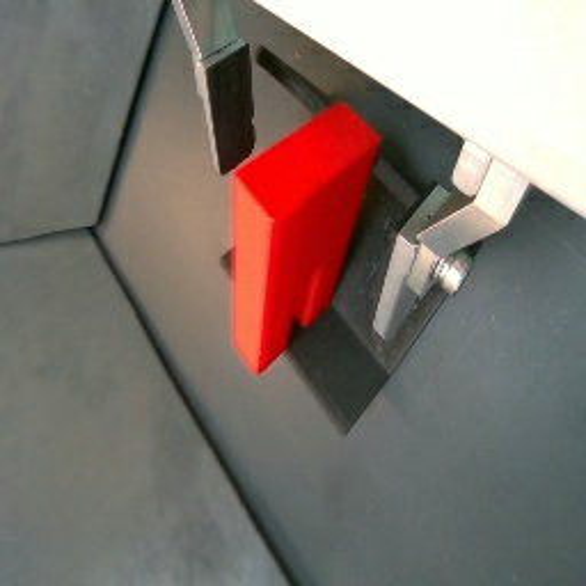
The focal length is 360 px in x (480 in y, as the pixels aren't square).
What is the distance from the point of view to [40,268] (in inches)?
14.54

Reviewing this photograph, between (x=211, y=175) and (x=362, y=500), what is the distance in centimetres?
21.8

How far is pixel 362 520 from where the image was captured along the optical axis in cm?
24.4

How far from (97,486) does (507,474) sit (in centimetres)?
29.9

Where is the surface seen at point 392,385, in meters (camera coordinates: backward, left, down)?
(-0.226, -0.067, 0.044)

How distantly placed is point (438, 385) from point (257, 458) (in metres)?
0.151

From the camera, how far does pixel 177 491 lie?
0.959 ft

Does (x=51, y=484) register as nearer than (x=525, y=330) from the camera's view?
No

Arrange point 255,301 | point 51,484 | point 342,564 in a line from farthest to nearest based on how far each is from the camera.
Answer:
point 51,484
point 342,564
point 255,301

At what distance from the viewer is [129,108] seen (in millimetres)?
338

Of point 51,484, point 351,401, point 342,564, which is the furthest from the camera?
point 51,484

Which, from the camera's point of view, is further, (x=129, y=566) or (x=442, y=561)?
(x=129, y=566)

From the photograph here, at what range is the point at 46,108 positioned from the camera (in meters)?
0.328

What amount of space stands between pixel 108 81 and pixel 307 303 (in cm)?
25.3

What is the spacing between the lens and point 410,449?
223mm

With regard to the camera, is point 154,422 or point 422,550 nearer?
point 422,550

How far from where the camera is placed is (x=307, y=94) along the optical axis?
0.580ft

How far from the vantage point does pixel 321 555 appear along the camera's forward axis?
0.865 feet

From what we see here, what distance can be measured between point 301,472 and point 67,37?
0.335 meters

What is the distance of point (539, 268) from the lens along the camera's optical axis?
181 millimetres

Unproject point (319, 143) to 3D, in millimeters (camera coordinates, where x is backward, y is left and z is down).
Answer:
(-147, -14, -46)

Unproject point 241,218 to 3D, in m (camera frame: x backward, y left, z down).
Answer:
(-0.142, 0.018, -0.022)

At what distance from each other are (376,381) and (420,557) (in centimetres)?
9.1
